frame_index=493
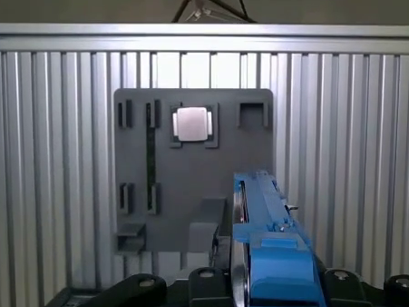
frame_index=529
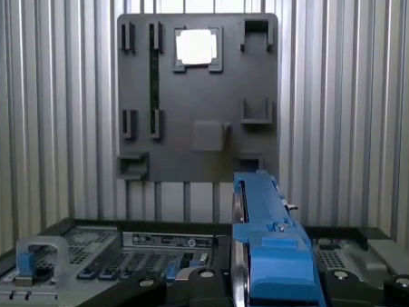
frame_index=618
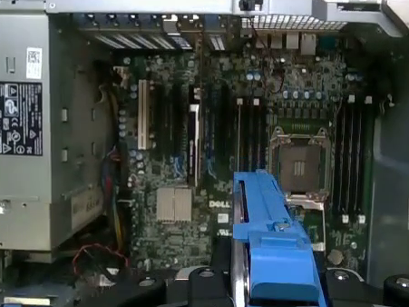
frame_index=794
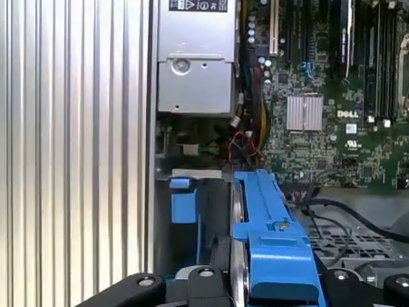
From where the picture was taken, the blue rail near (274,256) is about 9.8 centimetres away.
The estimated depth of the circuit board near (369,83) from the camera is 42.9 centimetres.
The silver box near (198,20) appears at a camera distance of 30.6 centimetres.
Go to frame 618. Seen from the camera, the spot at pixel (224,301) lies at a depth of 9.3 centimetres.
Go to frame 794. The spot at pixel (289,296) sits 9.2 centimetres from the camera.
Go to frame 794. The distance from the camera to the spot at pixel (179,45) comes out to 30.9 centimetres.
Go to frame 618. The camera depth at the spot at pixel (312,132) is 44.3 centimetres.
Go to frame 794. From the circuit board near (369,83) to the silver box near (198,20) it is 24.5 centimetres.
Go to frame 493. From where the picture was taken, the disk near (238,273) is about 12.1 centimetres away.
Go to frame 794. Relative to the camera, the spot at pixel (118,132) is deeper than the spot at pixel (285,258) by 39.8 centimetres.
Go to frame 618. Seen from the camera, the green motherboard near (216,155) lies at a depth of 45.7 centimetres.
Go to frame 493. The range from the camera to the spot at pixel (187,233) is 48.0 centimetres.
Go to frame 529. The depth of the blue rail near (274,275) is 10.8 centimetres.
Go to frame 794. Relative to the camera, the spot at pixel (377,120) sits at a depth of 42.9 centimetres.
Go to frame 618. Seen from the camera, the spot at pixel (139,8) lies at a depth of 29.6 centimetres.
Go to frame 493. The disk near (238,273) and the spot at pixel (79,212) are 41.7 centimetres apart.
